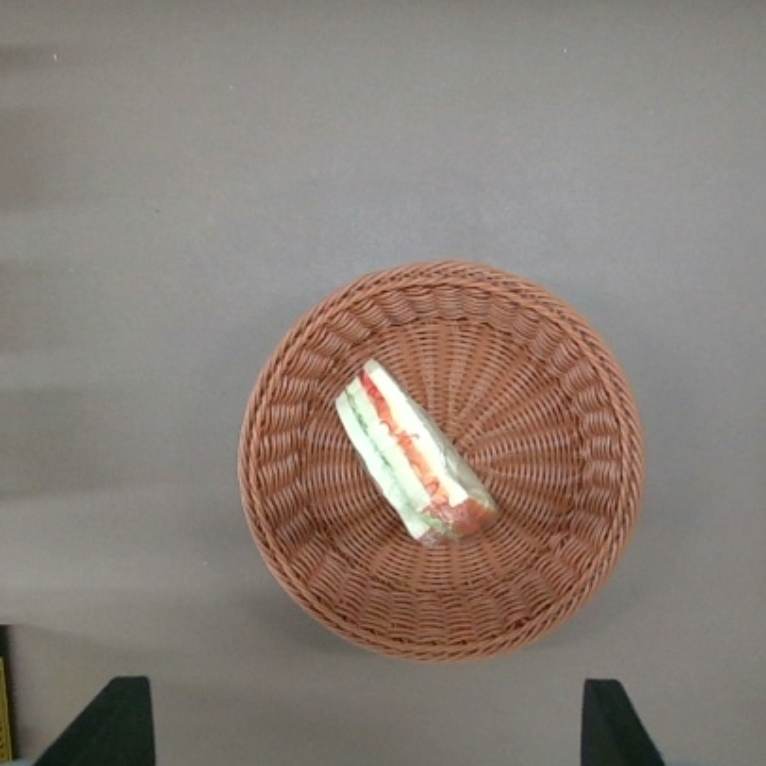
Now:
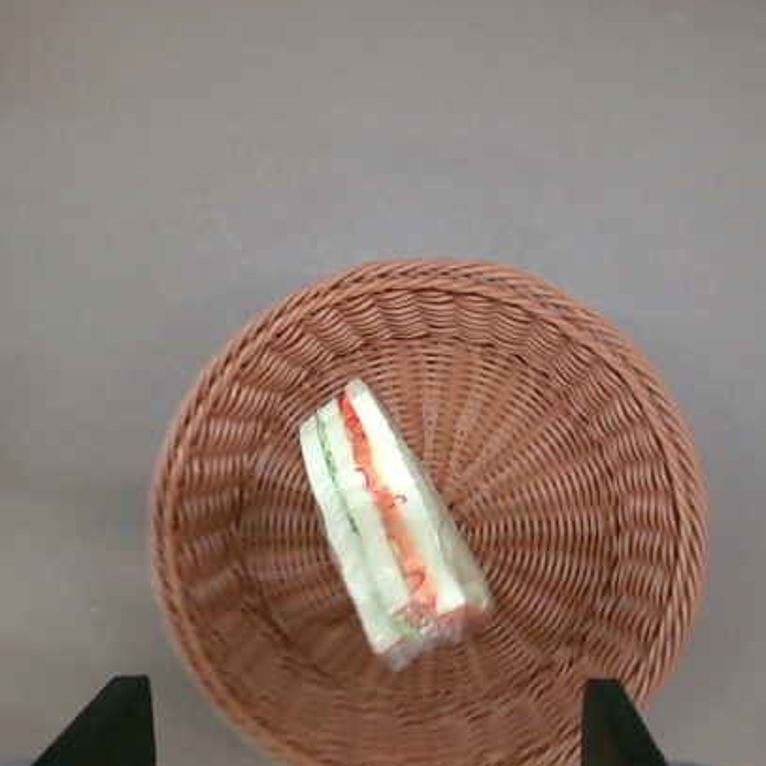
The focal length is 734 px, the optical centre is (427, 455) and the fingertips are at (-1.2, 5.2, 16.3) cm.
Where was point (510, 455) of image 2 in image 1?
[491, 397]
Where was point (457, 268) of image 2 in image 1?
[429, 268]
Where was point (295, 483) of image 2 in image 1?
[338, 444]
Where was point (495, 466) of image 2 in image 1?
[481, 407]
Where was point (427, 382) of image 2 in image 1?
[422, 353]
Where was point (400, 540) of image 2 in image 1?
[419, 463]
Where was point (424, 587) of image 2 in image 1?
[440, 491]
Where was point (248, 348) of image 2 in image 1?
[290, 349]
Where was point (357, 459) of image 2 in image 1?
[380, 415]
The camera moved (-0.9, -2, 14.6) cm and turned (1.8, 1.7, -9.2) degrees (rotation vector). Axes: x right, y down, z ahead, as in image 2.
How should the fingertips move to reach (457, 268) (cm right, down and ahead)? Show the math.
Match in image 1: (429, 268)
Lens distortion: small
Corrected for the turn = (429, 268) rotated by (-1.8, -1.7, 9.2) degrees = (435, 293)
Parallax in y = 293 - 268 = 25 px
Pixels from centre = 293 - 455 = -162 px
Depth = (focal length * move down - pixels from centre * move ahead) / parallax = (734 * (-2) - (-162) * 14.6) / 25 = (-1468 - (-2365.2)) / 25 = 897.2 / 25 = 35.9 cm
Right of the camera = (x - centre x) * depth / focal length = (457 - 427) * 35.9 / 734 = 1.5 cm
Down from the camera = (y - centre y) * depth / focal length = (268 - 455) * 35.9 / 734 = -9.1 cm
From the fingertips = (right, down, depth) - fingertips = (1.5, -9.1, 35.9) - (-1.2, 5.2, 16.3) = (2.7, -14.3, 19.6) cm
Would closing now pinch that exact spot? no
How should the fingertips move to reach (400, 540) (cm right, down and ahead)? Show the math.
Match in image 1: (419, 463)
Lens distortion: small
Corrected for the turn = (419, 463) rotated by (-1.8, -1.7, 9.2) degrees = (394, 483)
Parallax in y = 483 - 540 = -57 px
Pixels from centre = 483 - 455 = 28 px
Depth = (focal length * move down - pixels from centre * move ahead) / parallax = (734 * (-2) - 28 * 14.6) / (-57) = (-1468 - 408.8) / (-57) = -1876.8 / (-57) = 32.9 cm
Right of the camera = (x - centre x) * depth / focal length = (400 - 427) * 32.9 / 734 = -1.2 cm
Down from the camera = (y - centre y) * depth / focal length = (540 - 455) * 32.9 / 734 = 3.8 cm
From the fingertips = (right, down, depth) - fingertips = (-1.2, 3.8, 32.9) - (-1.2, 5.2, 16.3) = (0.0, -1.4, 16.6) cm
Would closing now pinch that exact spot? no
